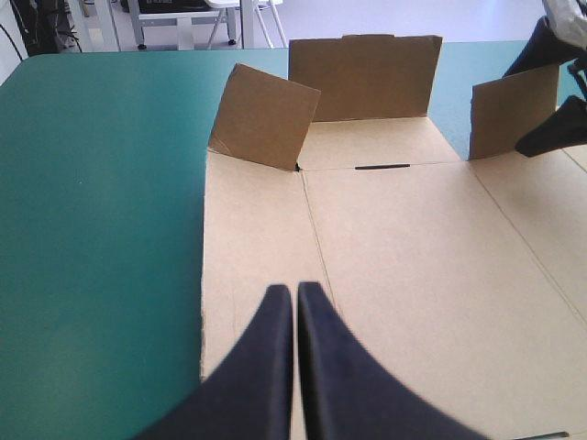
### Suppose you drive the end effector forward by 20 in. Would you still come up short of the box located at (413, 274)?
no

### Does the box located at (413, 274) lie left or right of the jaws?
right

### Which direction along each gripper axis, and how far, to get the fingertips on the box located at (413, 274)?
right by 3.9 in, down by 4.6 in, forward by 8.7 in

